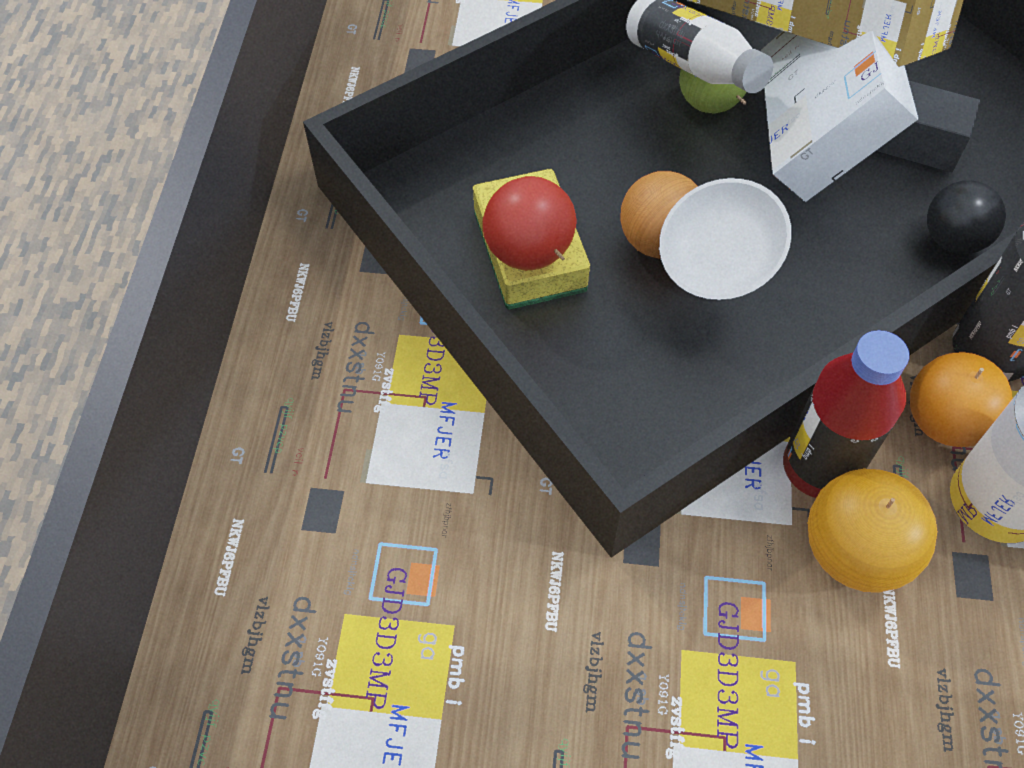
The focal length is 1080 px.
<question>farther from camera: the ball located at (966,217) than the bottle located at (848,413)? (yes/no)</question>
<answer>Yes</answer>
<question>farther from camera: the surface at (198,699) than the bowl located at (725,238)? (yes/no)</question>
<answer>No</answer>
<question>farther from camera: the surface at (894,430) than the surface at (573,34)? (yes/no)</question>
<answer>No</answer>
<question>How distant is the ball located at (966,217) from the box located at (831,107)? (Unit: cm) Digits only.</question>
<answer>13.3</answer>
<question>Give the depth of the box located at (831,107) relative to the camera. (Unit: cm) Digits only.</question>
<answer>80.2</answer>
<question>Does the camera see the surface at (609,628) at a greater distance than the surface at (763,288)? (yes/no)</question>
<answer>No</answer>
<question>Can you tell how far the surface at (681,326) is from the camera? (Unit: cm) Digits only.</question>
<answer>82.3</answer>
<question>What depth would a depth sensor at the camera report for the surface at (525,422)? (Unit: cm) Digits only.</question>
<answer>73.9</answer>
